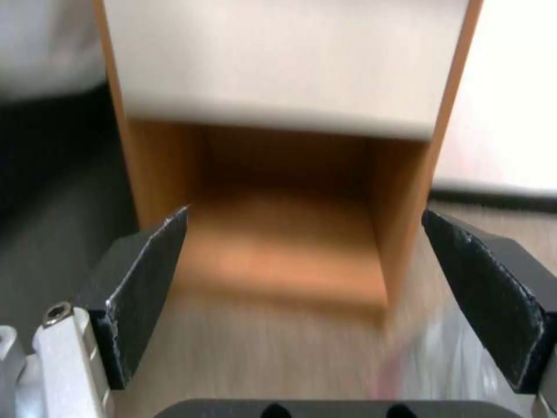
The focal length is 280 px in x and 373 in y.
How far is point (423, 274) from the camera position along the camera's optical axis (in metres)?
0.571

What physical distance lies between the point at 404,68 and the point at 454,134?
475 millimetres

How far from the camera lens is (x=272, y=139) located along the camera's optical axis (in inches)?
24.86

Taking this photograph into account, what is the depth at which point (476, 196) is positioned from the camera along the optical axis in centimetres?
72.7

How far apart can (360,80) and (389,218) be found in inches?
7.67

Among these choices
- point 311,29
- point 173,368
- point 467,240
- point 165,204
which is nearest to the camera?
point 467,240

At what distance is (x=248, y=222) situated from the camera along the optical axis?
0.500 meters

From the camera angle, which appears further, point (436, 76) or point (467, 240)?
point (436, 76)

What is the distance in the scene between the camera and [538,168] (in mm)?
685

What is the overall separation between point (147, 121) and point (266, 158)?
0.275 metres

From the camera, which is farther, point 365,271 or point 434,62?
point 365,271

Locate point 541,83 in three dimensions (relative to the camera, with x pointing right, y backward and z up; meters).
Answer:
(0.559, -0.599, 0.202)

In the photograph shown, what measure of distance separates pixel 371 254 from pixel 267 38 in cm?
30.9

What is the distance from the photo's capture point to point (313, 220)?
20.18 inches

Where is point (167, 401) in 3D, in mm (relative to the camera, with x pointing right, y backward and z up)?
(-151, -385, -196)

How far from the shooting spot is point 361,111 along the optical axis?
12.40 inches

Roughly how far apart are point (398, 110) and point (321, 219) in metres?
0.232

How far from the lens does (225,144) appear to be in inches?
25.08

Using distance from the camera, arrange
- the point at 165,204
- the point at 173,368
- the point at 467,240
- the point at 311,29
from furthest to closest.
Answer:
the point at 165,204
the point at 173,368
the point at 311,29
the point at 467,240

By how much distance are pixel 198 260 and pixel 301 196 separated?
217 mm

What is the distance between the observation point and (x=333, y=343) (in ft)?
1.466

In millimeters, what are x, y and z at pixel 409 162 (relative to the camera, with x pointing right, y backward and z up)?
(175, -380, 48)

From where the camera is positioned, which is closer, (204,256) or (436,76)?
(436,76)
